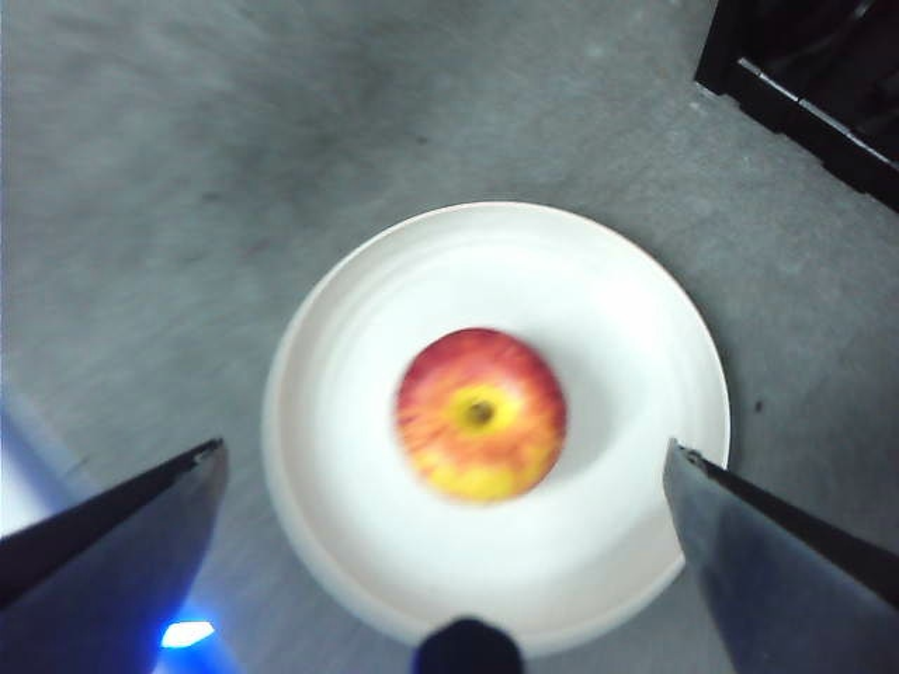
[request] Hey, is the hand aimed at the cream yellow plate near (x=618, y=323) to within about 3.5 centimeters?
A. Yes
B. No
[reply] B. No
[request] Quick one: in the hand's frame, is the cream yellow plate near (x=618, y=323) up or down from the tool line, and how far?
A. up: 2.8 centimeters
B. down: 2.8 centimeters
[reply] B. down: 2.8 centimeters
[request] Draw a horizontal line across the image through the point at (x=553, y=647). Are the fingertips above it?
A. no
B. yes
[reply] B. yes
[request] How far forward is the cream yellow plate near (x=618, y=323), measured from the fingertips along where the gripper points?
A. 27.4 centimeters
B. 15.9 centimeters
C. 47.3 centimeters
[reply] B. 15.9 centimeters
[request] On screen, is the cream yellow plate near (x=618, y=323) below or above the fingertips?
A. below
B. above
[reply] B. above
